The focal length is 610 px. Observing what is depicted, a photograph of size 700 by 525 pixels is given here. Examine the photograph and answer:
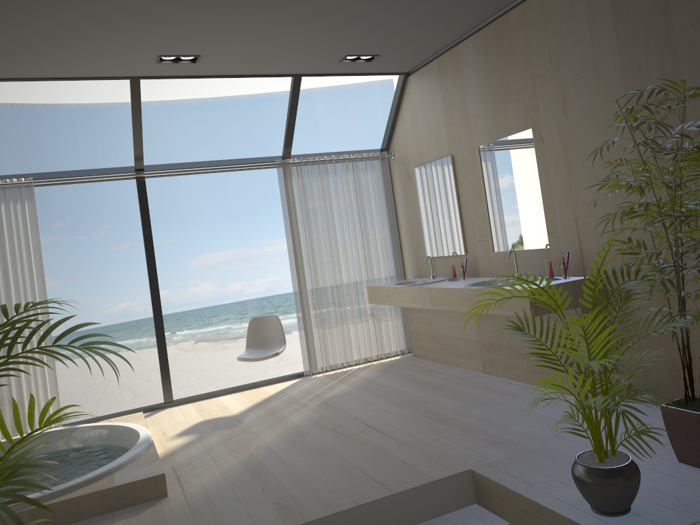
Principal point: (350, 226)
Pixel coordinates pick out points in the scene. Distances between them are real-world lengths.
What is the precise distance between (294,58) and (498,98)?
166cm

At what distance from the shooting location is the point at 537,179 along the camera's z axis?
4331 millimetres

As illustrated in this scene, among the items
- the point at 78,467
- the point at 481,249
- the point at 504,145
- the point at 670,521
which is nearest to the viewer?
the point at 670,521

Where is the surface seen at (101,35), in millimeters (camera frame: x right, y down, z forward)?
(-1601, -1231, 3899)

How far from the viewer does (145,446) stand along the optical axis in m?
3.70

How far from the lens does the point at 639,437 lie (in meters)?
2.34

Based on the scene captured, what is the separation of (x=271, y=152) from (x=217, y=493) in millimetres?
13438

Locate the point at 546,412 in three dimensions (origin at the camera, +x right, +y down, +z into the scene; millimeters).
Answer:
(1220, 1157, 3758)

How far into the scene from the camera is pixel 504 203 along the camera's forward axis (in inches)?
185

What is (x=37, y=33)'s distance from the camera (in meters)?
3.74

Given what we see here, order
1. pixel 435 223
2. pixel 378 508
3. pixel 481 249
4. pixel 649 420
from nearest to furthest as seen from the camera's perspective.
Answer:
pixel 378 508 < pixel 649 420 < pixel 481 249 < pixel 435 223

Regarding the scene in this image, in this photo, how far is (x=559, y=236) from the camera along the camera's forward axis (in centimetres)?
419

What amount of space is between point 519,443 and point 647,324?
1078 mm

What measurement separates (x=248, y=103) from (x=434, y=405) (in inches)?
514

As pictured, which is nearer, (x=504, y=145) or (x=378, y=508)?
(x=378, y=508)

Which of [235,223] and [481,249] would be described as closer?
[481,249]

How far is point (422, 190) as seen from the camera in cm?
577

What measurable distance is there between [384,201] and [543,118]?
2276 mm

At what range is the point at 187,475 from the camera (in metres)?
3.51

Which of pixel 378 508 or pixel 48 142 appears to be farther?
pixel 48 142

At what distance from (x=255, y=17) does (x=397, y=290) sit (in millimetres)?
2608

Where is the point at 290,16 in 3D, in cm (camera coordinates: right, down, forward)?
(-40, -139, 402)

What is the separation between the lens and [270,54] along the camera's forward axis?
4719 mm
